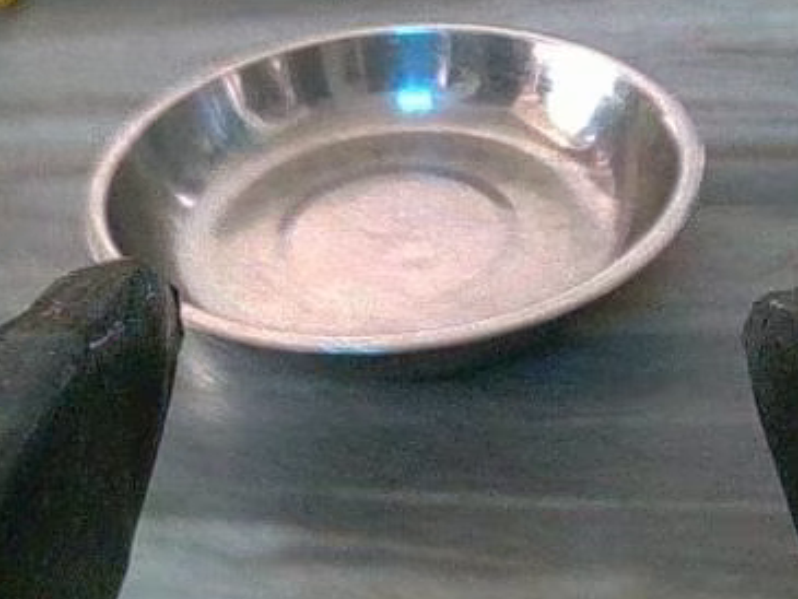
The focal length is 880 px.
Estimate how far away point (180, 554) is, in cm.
18.7
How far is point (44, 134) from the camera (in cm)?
33.4
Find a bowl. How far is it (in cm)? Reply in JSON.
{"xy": [394, 189], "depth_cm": 26.7}
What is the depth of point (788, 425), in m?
0.10
